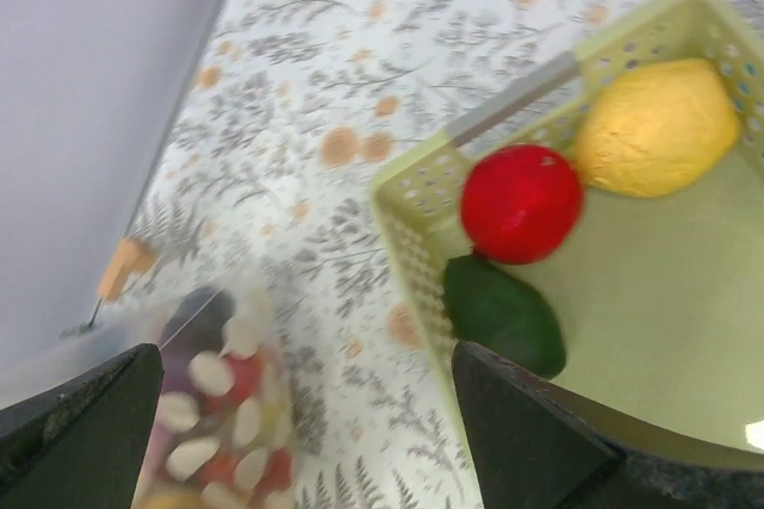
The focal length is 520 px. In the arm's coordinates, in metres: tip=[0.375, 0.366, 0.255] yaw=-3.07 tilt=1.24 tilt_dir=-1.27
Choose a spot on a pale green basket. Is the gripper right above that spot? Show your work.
Pale green basket: pixel (674, 279)
Where the gripper would land: (510, 408)
Gap right in the image ≈ 0.103 m
Gap up in the image ≈ 0.072 m
Image right, in the arm's axes = (cos(yaw), sin(yaw)) = (cos(-3.07), sin(-3.07)) = (-0.997, -0.072)
Image up, in the arm's axes = (-sin(yaw), cos(yaw)) = (0.072, -0.997)
Move = gap right × image right + gap up × image up = 0.103 × (-0.997, -0.072) + 0.072 × (0.072, -0.997) = (-0.098, -0.079) m
Target = tip + move = (0.375, 0.366) + (-0.098, -0.079) = (0.277, 0.287) m
Distance to move = √((-0.098)² + (-0.079)²) = 0.126 m
Lined up (within 0.02 m)? 0.126 ≥ 0.02, so no
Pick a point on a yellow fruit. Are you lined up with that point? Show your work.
Yellow fruit: pixel (659, 130)
Where the gripper would land: (510, 408)
Gap right in the image ≈ 0.107 m
Gap up in the image ≈ 0.134 m
Image right, in the arm's axes = (cos(yaw), sin(yaw)) = (cos(-3.07), sin(-3.07)) = (-0.997, -0.072)
Image up, in the arm's axes = (-sin(yaw), cos(yaw)) = (0.072, -0.997)
Move = gap right × image right + gap up × image up = 0.107 × (-0.997, -0.072) + 0.134 × (0.072, -0.997) = (-0.097, -0.141) m
Target = tip + move = (0.375, 0.366) + (-0.097, -0.141) = (0.278, 0.225) m
Distance to move = √((-0.097)² + (-0.141)²) = 0.171 m
Lined up (within 0.02 m)? 0.171 ≥ 0.02, so no
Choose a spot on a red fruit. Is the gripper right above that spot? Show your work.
Red fruit: pixel (523, 196)
Where the gripper would land: (510, 408)
Gap right in the image ≈ 0.036 m
Gap up in the image ≈ 0.115 m
Image right, in the arm's axes = (cos(yaw), sin(yaw)) = (cos(-3.07), sin(-3.07)) = (-0.997, -0.072)
Image up, in the arm's axes = (-sin(yaw), cos(yaw)) = (0.072, -0.997)
Move = gap right × image right + gap up × image up = 0.036 × (-0.997, -0.072) + 0.115 × (0.072, -0.997) = (-0.028, -0.117) m
Target = tip + move = (0.375, 0.366) + (-0.028, -0.117) = (0.347, 0.249) m
Distance to move = √((-0.028)² + (-0.117)²) = 0.120 m
Lined up (within 0.02 m)? 0.120 ≥ 0.02, so no
